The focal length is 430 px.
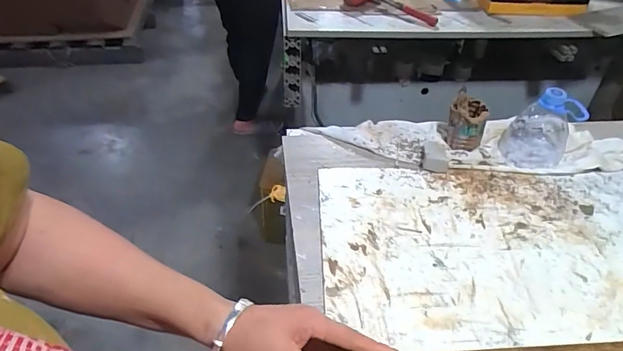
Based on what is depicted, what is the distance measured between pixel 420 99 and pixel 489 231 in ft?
4.29

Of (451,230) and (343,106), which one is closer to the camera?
(451,230)

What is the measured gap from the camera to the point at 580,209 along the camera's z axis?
667mm

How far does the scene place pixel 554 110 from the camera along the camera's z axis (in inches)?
27.21

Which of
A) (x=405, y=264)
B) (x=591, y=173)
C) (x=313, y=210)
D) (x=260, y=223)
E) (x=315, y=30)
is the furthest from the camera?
(x=260, y=223)

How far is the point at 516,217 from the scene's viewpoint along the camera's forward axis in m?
0.65

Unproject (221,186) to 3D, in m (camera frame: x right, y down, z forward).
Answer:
(-0.474, 0.058, 2.280)

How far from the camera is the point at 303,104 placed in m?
1.73

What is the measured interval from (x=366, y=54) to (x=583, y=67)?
2.757ft

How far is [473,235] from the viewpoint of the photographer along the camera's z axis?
24.36 inches

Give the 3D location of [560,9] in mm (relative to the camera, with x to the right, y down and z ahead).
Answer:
(788, -523, 1368)

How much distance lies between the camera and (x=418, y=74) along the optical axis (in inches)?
71.24

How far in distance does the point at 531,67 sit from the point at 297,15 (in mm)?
953

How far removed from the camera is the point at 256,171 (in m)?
2.28

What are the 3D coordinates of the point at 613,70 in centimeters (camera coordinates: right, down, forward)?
(115.3, -40.2, 165.4)

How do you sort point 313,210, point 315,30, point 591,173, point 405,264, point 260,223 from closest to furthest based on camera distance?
1. point 405,264
2. point 313,210
3. point 591,173
4. point 315,30
5. point 260,223

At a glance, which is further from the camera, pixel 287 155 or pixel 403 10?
pixel 403 10

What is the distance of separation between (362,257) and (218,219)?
152.3 centimetres

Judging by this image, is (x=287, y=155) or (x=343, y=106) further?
(x=343, y=106)

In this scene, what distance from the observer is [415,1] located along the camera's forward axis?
1.55 metres

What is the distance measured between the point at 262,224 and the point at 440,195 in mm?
1260

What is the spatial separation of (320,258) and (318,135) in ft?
0.96

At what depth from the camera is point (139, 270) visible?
36.6 centimetres
